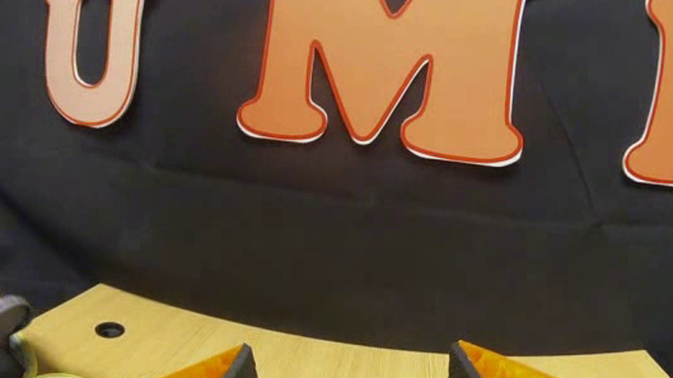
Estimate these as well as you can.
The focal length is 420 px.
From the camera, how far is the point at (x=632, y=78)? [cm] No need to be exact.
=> 41 centimeters
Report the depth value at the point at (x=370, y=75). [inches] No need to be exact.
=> 19 inches
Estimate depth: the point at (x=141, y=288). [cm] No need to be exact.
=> 69 centimeters
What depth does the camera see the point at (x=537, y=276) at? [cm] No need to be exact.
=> 52 centimeters
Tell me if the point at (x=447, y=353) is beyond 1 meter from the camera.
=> nope
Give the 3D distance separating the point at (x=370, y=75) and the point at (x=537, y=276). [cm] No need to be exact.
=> 39 centimeters
